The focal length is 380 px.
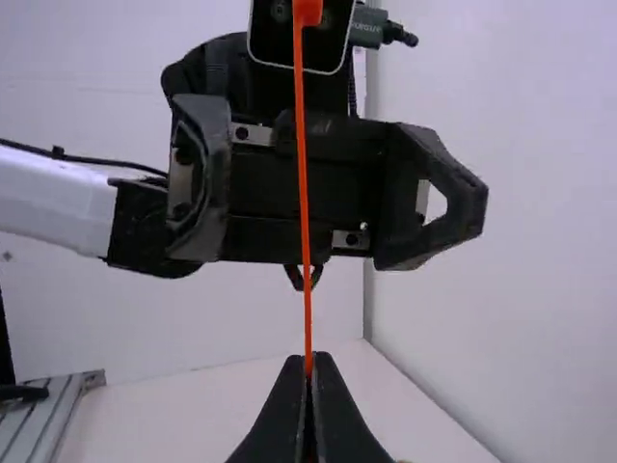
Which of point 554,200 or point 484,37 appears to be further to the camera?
point 484,37

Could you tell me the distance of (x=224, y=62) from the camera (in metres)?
0.225

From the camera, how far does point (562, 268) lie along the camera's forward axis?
19.94 inches

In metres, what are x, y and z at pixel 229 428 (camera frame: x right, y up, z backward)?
(-0.142, -0.342, -0.666)

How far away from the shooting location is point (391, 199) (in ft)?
0.558

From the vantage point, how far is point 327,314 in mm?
962

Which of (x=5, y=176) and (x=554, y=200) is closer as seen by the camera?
(x=5, y=176)

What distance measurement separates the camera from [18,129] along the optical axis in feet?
2.217

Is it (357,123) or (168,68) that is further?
(168,68)

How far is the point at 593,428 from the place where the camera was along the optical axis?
18.77 inches

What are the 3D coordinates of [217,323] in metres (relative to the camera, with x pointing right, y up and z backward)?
(-0.211, -0.200, -0.864)

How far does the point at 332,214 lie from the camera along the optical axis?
0.606ft

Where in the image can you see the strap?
(305, 192)

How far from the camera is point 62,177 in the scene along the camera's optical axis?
235 mm

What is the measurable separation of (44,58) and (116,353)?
0.587 meters

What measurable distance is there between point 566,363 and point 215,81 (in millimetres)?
559

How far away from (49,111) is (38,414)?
54.2 cm

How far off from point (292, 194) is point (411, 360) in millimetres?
762
